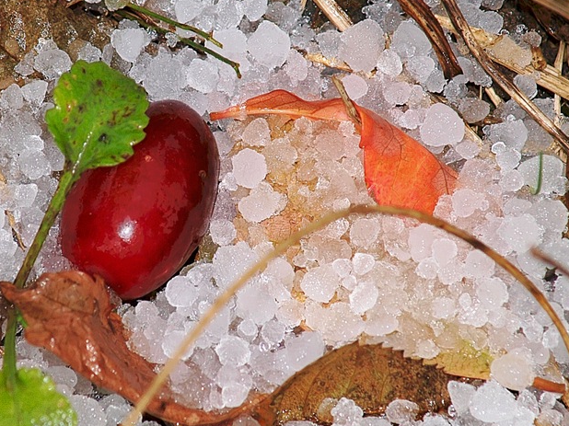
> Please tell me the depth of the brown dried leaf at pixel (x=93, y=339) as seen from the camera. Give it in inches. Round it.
4in
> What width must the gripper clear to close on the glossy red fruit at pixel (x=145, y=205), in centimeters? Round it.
1cm
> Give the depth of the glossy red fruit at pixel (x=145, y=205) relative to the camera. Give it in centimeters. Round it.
10cm
